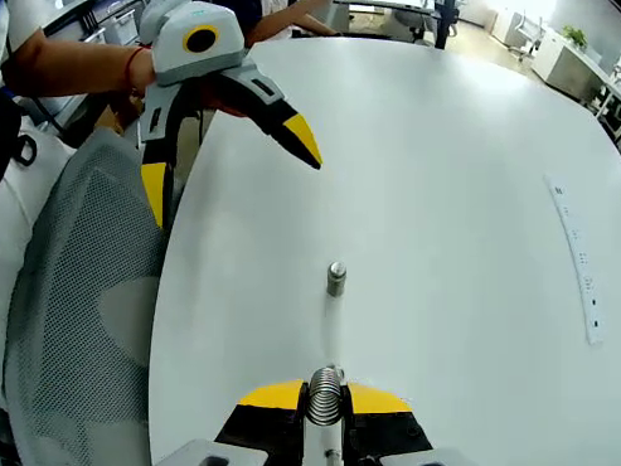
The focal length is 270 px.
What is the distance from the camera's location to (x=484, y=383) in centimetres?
20.0

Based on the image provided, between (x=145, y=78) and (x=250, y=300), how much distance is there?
24.3 cm

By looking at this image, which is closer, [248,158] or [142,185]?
[142,185]

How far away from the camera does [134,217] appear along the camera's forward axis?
28.2 cm

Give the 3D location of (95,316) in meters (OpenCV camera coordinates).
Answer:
(-0.241, 0.086, 0.215)

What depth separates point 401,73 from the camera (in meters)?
0.45

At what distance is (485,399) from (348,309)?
182 millimetres

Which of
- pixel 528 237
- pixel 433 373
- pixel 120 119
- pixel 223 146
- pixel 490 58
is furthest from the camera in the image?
pixel 490 58

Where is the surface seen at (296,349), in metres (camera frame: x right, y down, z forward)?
(-0.013, 0.109, 0.234)

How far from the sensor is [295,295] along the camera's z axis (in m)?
0.26

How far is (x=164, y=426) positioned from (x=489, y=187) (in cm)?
50.1

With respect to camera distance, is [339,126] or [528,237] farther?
[339,126]

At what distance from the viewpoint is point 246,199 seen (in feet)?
1.04

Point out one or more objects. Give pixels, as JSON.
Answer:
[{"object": "grey mesh chair", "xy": [78, 350]}]

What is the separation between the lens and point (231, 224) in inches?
11.86

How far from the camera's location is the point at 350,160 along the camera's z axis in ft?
1.10

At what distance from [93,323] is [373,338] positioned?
302mm

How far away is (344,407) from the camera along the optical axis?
90 mm
